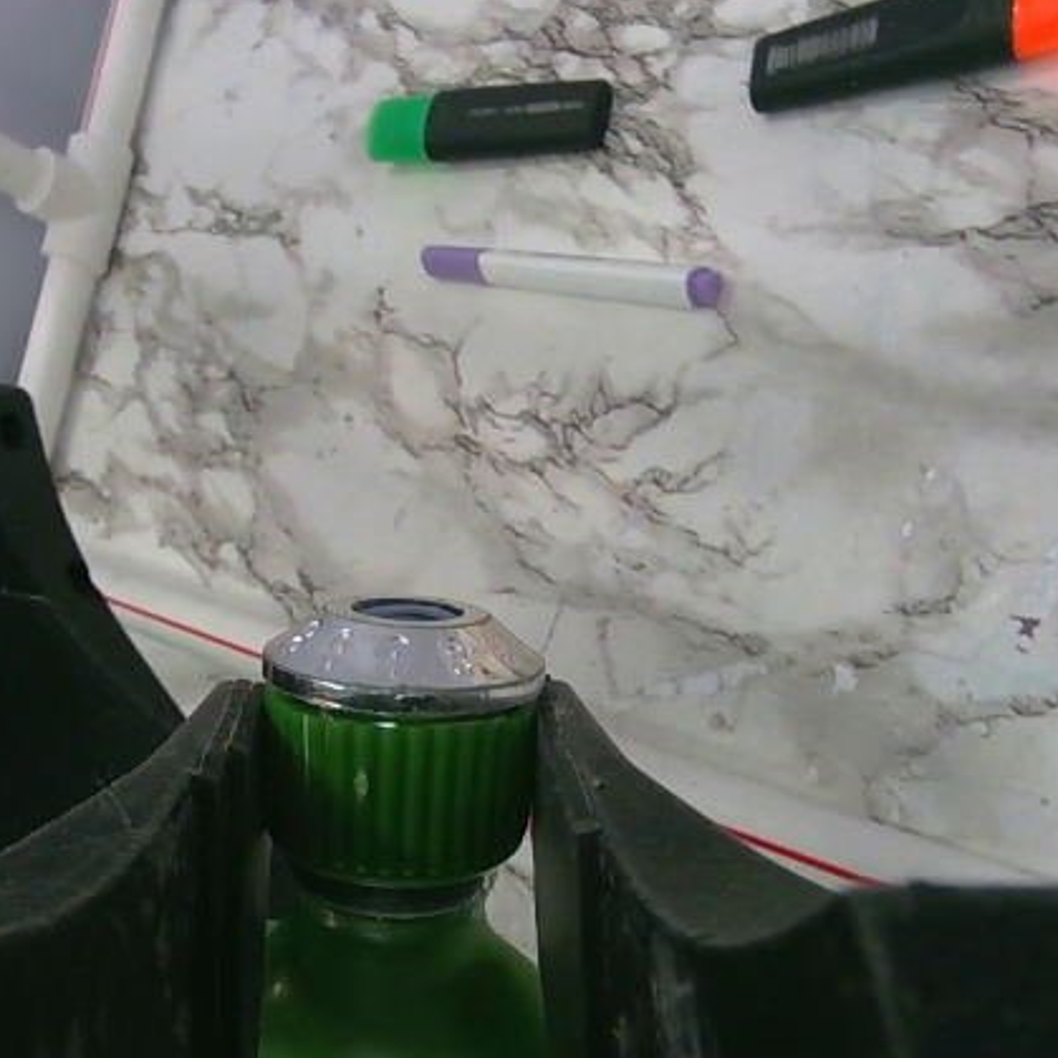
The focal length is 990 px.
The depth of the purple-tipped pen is 13 inches.
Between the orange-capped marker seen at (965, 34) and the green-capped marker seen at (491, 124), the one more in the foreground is the orange-capped marker.
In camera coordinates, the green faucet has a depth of 5 inches.
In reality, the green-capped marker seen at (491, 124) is 1 inch wide.
